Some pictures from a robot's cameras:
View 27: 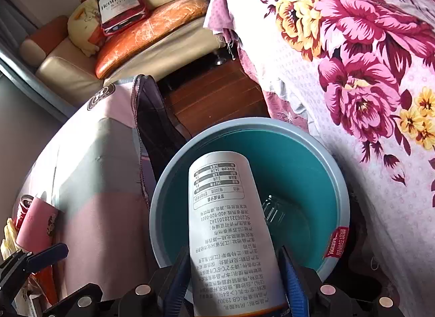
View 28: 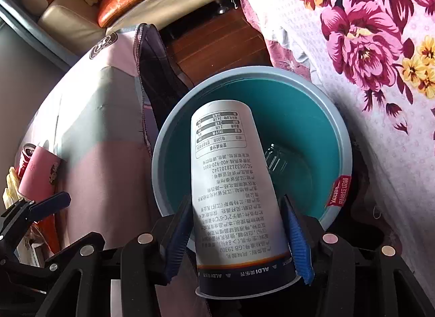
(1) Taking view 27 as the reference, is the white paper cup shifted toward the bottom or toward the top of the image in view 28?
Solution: Toward the top
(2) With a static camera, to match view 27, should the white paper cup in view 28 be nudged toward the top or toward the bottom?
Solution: Toward the bottom
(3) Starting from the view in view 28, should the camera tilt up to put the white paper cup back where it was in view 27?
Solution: Yes
